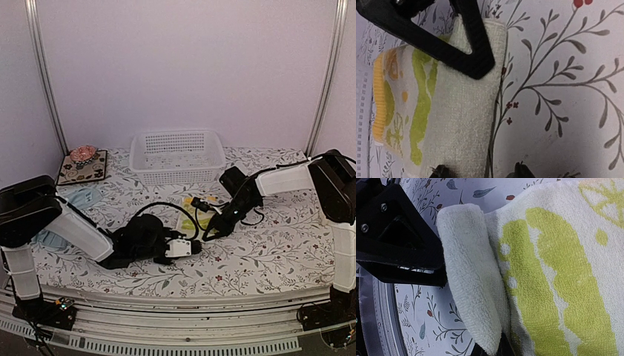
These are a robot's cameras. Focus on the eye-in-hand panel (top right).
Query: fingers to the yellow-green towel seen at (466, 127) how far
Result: That's about 1.1 in.
